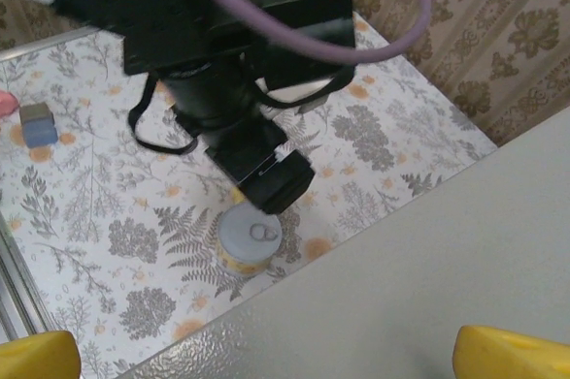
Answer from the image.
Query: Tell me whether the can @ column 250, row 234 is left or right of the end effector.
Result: left
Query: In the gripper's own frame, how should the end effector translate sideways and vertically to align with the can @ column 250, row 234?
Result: 13 mm left; 145 mm down
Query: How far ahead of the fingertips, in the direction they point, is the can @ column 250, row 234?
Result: 309 mm
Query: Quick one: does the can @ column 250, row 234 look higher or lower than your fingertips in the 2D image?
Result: higher
